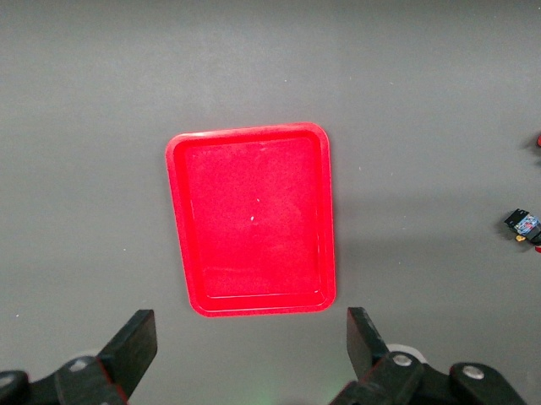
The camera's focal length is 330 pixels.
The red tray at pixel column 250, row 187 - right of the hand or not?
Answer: no
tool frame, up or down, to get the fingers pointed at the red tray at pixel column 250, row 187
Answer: up
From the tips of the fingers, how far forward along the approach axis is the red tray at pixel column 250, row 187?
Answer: approximately 409mm
